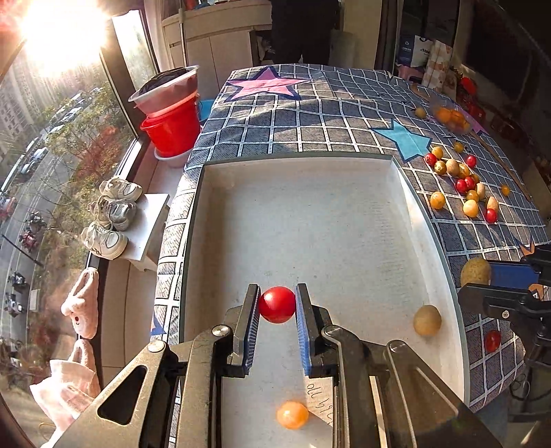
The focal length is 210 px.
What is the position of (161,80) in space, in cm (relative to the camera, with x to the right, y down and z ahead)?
(-54.6, -73.0, 68.4)

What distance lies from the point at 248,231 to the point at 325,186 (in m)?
0.097

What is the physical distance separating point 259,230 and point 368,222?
10.8 centimetres

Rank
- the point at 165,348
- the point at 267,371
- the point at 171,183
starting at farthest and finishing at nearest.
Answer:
the point at 171,183
the point at 267,371
the point at 165,348

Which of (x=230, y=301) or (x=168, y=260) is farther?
(x=168, y=260)

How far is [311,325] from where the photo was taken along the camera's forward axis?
0.084m

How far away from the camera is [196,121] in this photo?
96.5 cm

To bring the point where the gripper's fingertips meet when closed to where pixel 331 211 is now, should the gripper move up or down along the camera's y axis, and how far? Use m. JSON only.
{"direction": "up", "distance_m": 0.059}

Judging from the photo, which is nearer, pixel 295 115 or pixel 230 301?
pixel 230 301

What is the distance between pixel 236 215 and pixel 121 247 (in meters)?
0.602

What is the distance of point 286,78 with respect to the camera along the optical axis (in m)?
0.417

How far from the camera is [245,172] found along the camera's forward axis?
8.58 inches

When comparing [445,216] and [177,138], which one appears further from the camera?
[177,138]

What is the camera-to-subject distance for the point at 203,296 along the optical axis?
0.159 metres

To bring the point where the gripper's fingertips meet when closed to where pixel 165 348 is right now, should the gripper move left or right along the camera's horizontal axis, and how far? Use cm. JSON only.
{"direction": "left", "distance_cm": 4.2}

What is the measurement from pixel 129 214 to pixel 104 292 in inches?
12.47

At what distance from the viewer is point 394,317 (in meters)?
0.149

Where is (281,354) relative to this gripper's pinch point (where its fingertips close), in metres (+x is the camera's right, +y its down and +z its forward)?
(0.003, 0.053, 0.010)

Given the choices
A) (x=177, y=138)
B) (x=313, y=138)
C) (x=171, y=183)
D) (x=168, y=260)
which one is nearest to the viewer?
(x=168, y=260)

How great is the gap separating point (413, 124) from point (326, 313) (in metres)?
0.410

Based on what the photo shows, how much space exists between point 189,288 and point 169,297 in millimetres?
44

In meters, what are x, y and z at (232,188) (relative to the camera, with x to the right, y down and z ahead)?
(-0.050, -0.051, 0.225)

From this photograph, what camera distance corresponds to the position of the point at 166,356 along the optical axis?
6.2cm

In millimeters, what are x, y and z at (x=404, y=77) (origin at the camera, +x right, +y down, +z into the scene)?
(1030, -1282, 1119)

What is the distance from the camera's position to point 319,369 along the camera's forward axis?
6.6cm

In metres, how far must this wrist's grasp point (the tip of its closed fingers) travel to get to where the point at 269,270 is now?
0.046

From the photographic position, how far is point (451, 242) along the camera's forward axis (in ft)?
0.607
